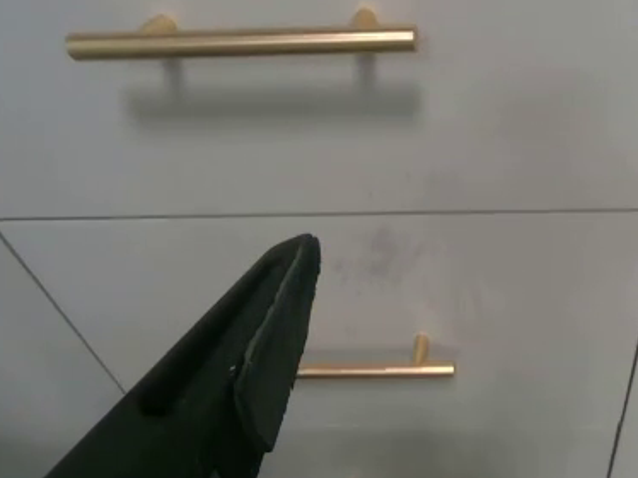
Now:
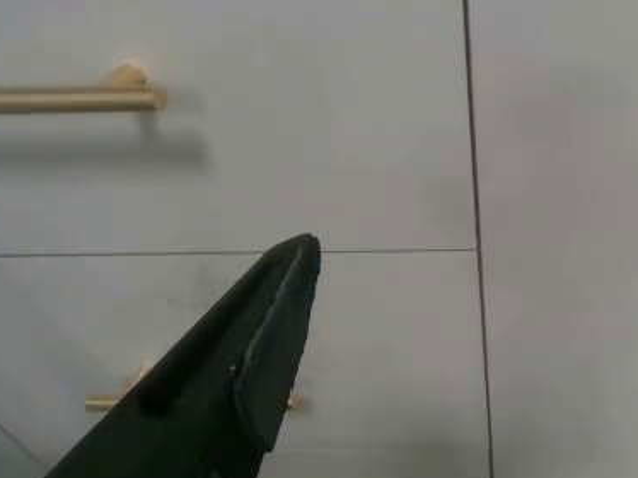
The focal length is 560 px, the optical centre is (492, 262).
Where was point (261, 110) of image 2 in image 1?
[490, 56]
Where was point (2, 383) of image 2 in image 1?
[147, 356]
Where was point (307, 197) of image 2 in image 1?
[509, 151]
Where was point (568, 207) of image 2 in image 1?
out of view
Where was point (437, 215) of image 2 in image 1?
[631, 172]
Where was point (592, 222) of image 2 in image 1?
out of view
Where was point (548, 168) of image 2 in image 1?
out of view
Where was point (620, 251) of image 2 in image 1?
out of view
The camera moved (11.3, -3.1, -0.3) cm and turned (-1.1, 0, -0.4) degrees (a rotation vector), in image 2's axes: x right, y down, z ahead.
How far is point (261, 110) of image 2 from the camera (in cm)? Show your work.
In image 1: (490, 56)
Lens distortion: small
With the camera's turn undone = (490, 56) rotated by (1.1, 0, 0.4) degrees = (491, 44)
Parallax in x = 491 − 261 = 230 px
Pixels from centre = 491 − 492 = -1 px
Depth = (focal length × move right − pixels from centre × move ahead) ÷ parallax = (560 × 11.3 − (-1) × (-0.3)) ÷ 230 = (6328 − 0.3) ÷ 230 = 6327.7 ÷ 230 = 27.5 cm
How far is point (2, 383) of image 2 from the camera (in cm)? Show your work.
In image 1: (147, 356)
Lens distortion: too large to triangulate
Depth ≈ 42.0 cm
